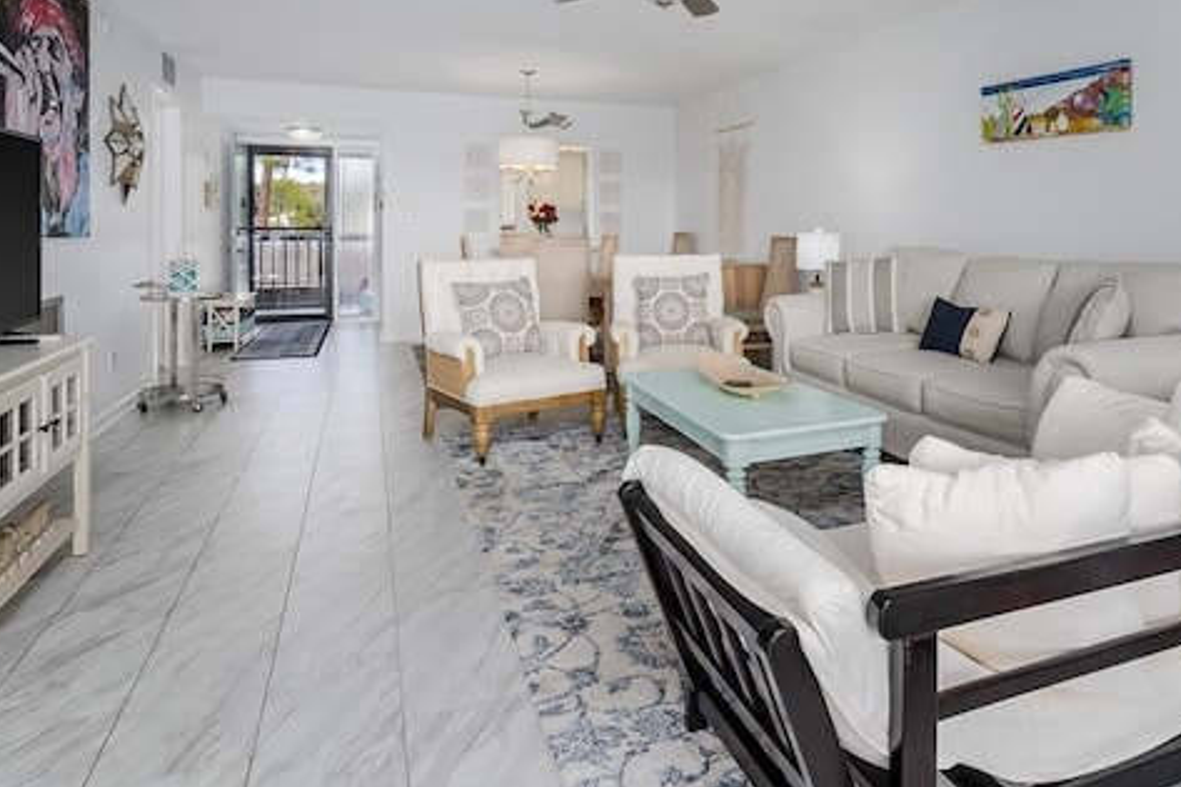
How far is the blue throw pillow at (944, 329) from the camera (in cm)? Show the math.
Edge pixels: (954, 303), (936, 352)
Actual size ≈ 26.2 cm
Size in the image = √((954 − 936)² + (352 − 303)²) = 52 px
Focal length ≈ 830 px
Distance = focal length × actual size ÷ size in the image = 830 × 26.2 ÷ 52 = 418.2 cm
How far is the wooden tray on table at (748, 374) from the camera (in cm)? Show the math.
Edge pixels: (698, 364), (786, 386)
Actual size ≈ 39.3 cm
Size in the image = √((786 − 698)² + (386 − 364)²) = 91 px
Distance = focal length × actual size ÷ size in the image = 830 × 39.3 ÷ 91 = 358.5 cm
